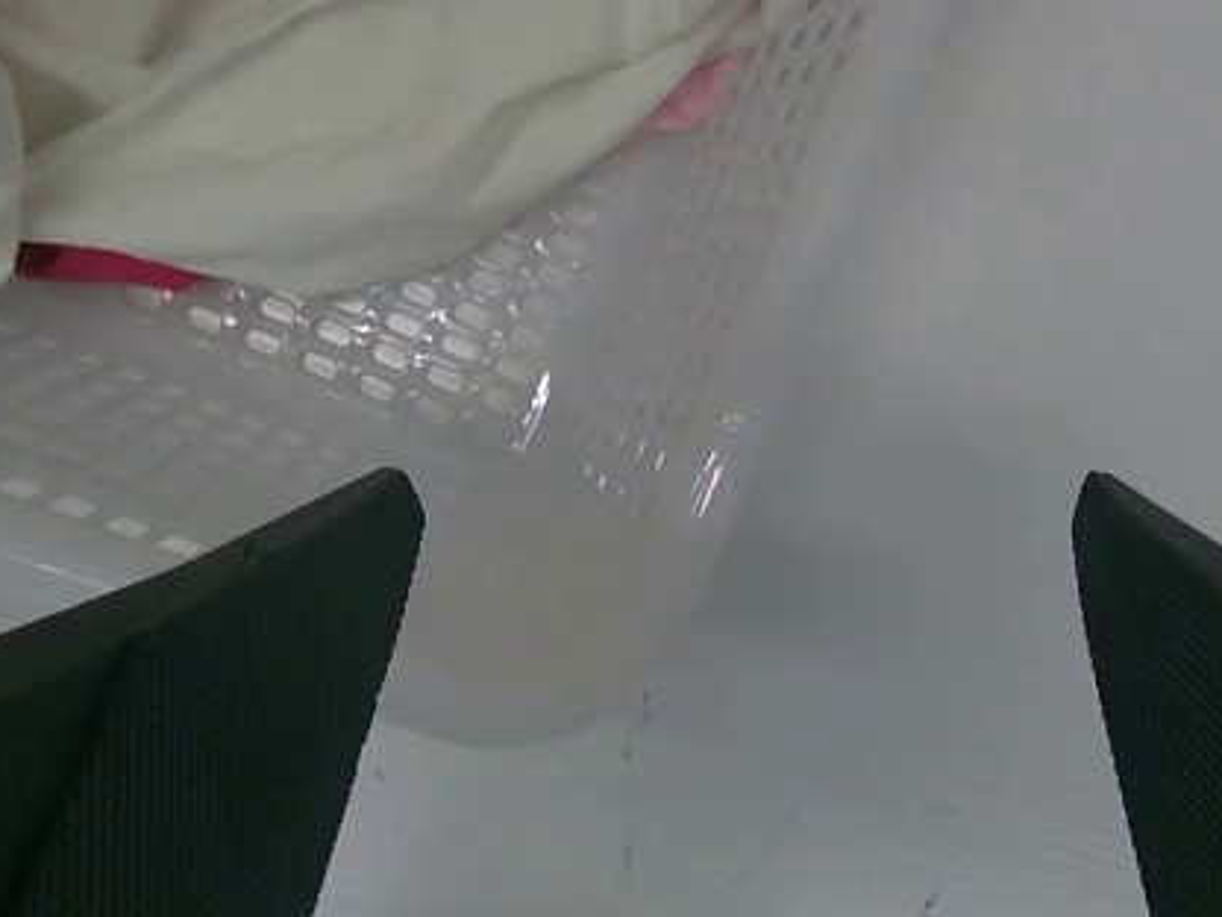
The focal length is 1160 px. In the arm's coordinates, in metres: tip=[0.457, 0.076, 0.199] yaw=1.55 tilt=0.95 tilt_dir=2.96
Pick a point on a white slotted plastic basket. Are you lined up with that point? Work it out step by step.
White slotted plastic basket: pixel (571, 389)
Where the gripper would land if it went straight down: (653, 464)
Offset right in the image ~ -0.013 m
Offset up in the image ~ 0.018 m
Image right, in the arm's axes = (cos(yaw), sin(yaw)) = (cos(1.55), sin(1.55)) = (0.021, 1.000)
Image up, in the arm's axes = (-sin(yaw), cos(yaw)) = (-1.000, 0.021)
Move = offset right * image right + offset up * image up = -0.013 * (0.021, 1.000) + 0.018 * (-1.000, 0.021) = (-0.018, -0.013) m
Target = tip + move = (0.457, 0.076) + (-0.018, -0.013) = (0.439, 0.063) m
Length of the move = sqrt((-0.018)**2 + (-0.013)**2) = 0.022 m
Lined up (within 0.02 m)? 0.022 >= 0.02, so no
